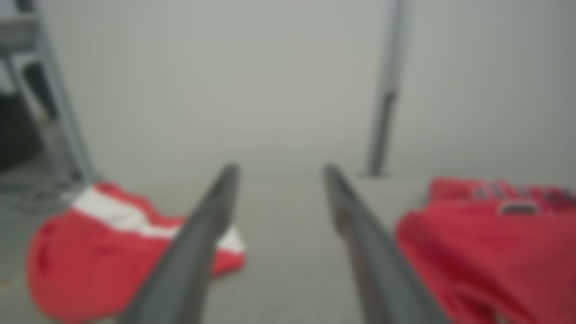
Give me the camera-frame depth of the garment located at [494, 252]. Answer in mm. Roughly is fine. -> 189 mm from the camera.
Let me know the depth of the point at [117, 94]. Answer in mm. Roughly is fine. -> That's 660 mm.
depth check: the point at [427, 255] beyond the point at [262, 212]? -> No
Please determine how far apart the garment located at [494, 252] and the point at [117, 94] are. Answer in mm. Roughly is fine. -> My estimate is 896 mm.
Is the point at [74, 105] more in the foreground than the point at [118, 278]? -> No
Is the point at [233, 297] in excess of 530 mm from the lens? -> No
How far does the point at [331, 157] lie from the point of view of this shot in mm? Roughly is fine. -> Maybe 722 mm.
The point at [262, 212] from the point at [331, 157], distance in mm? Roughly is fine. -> That's roughly 430 mm.
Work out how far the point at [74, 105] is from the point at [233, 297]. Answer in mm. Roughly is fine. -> Around 843 mm, point to point.
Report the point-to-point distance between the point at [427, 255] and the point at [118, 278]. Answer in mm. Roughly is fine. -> Estimated: 324 mm.
